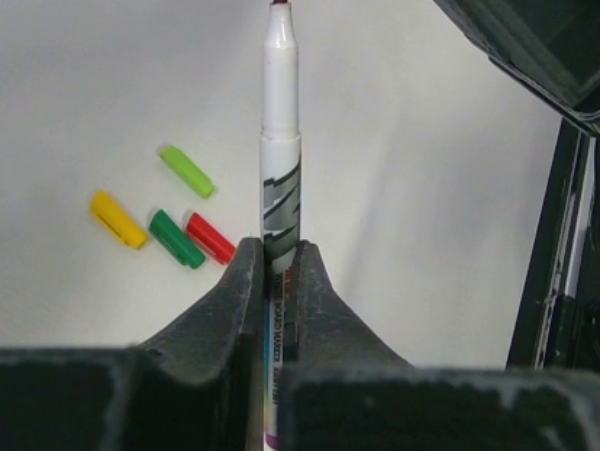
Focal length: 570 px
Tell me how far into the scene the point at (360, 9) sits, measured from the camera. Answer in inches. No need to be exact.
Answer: 20
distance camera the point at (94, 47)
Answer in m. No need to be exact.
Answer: 0.39
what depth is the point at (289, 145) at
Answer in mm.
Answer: 128
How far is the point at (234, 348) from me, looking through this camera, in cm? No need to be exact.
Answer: 8
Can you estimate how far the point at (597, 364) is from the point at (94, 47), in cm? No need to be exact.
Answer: 42
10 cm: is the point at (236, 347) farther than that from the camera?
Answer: nope
